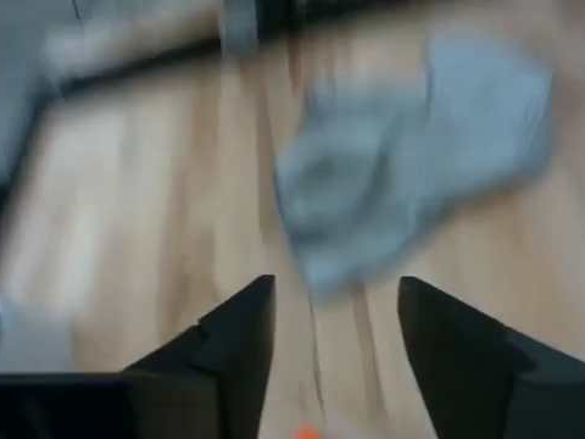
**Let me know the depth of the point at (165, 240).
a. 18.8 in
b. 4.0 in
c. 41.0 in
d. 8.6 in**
a.

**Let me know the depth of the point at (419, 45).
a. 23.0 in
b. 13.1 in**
a.

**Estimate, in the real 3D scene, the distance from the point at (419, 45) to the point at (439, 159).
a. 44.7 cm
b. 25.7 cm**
b.

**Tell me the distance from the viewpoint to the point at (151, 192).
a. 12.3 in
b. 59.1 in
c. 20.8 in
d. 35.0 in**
c.

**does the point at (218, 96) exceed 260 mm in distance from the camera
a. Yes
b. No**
a.

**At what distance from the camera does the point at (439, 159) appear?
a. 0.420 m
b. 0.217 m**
a.

